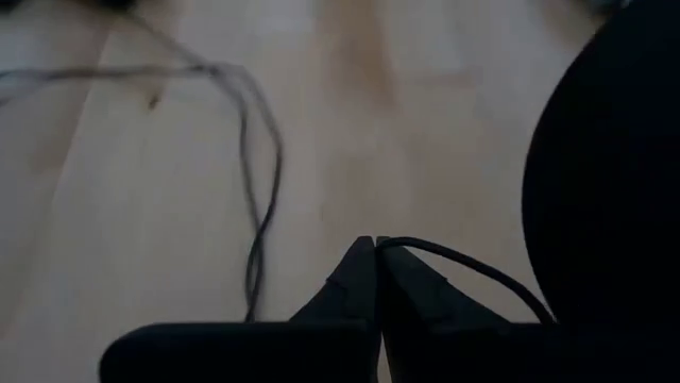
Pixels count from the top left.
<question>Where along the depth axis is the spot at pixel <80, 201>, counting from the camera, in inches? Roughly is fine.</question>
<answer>around 7 inches</answer>
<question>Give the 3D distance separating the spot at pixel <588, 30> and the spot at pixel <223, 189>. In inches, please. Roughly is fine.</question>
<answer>around 9 inches</answer>
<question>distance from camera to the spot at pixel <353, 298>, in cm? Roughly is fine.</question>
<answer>around 7 centimetres</answer>
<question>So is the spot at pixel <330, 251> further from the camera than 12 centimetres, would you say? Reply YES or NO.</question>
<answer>YES</answer>
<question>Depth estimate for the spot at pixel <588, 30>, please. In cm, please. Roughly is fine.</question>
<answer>around 22 centimetres</answer>
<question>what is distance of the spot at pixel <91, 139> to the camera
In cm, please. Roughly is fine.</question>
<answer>around 18 centimetres</answer>
